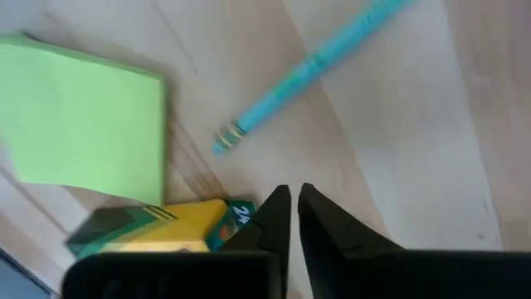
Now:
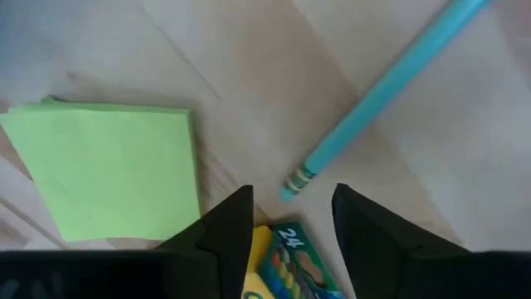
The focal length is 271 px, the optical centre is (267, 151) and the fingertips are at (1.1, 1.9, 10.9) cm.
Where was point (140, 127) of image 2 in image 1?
[112, 84]
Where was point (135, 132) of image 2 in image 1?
[106, 87]
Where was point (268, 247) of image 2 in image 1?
[219, 220]
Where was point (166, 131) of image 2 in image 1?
[137, 94]
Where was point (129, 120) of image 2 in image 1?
[102, 74]
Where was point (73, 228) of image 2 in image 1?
[30, 170]
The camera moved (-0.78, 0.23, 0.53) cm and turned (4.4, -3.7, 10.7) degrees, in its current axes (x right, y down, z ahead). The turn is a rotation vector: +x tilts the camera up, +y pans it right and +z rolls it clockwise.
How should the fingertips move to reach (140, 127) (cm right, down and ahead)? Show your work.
Match in image 1: (112, 84)
Lens distortion: small, but the parallax is too slight for a reliable depth
Depth ≈ 11.0 cm
Right of the camera = (x - centre x) * depth / focal length = (140 - 267) * 11.0 / 271 = -5.2 cm
Down from the camera = (y - centre y) * depth / focal length = (127 - 151) * 11.0 / 271 = -1.0 cm
Offset = (right, down, depth) - fingertips = (-5.2, -1.0, 11.0) - (1.1, 1.9, 10.9) = (-6.3, -2.9, 0.1) cm
Between the fingers? no
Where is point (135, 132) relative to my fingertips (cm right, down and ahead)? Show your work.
Match in image 1: (106, 87)
Lens distortion: small, but the parallax is too slight for a reliable depth
Depth ≈ 11.1 cm
Right of the camera = (x - centre x) * depth / focal length = (135 - 267) * 11.1 / 271 = -5.4 cm
Down from the camera = (y - centre y) * depth / focal length = (132 - 151) * 11.1 / 271 = -0.8 cm
Offset = (right, down, depth) - fingertips = (-5.4, -0.8, 11.1) - (1.1, 1.9, 10.9) = (-6.5, -2.7, 0.2) cm
Between the fingers? no
